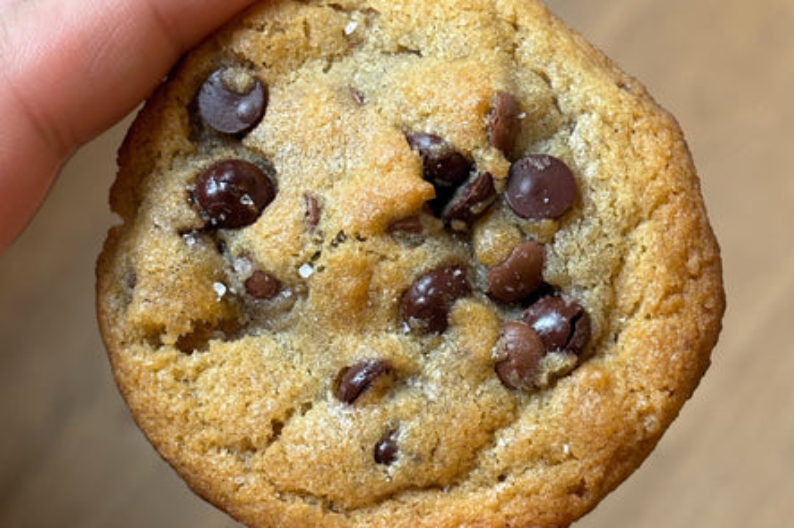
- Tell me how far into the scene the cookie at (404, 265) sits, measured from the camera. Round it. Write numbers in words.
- twenty centimetres
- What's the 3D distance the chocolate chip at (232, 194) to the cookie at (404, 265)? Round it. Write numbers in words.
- two centimetres
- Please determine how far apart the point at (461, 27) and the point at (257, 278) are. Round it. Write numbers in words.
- four centimetres
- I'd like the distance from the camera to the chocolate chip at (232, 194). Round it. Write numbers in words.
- twenty centimetres
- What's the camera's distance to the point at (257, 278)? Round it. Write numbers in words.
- twenty centimetres
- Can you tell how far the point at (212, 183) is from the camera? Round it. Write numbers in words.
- twenty centimetres
